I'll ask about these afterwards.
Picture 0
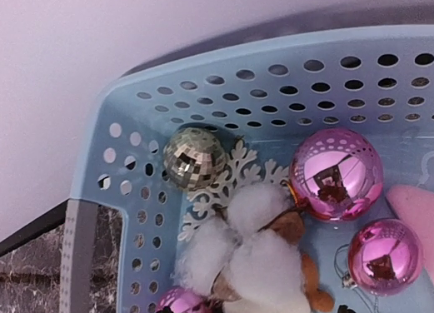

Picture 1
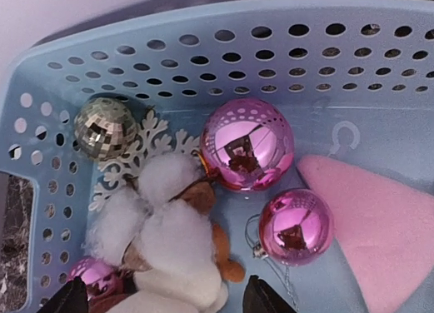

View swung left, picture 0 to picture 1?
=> no
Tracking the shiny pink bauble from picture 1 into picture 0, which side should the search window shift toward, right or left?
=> right
